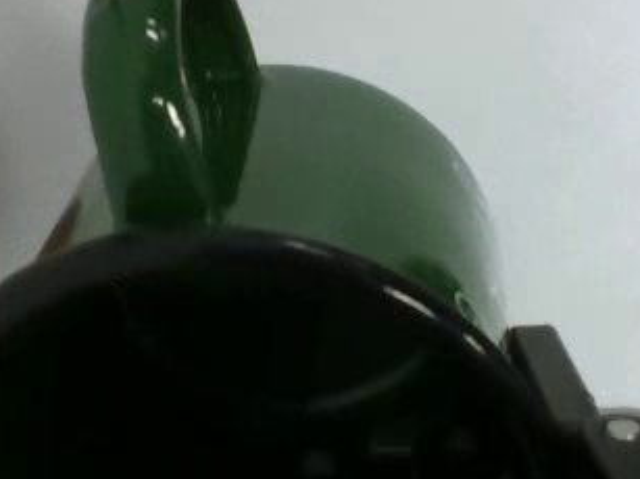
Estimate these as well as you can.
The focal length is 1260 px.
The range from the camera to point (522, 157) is 0.334 metres.
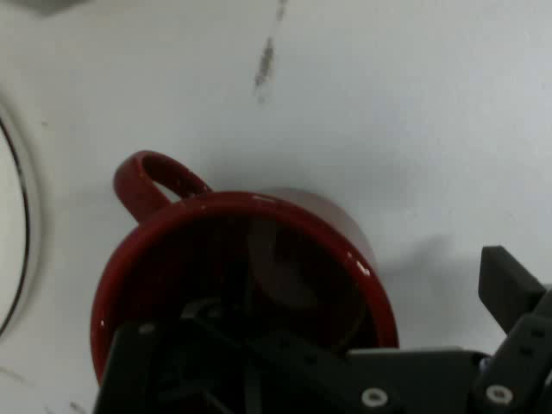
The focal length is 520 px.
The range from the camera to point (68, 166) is 0.256 metres.
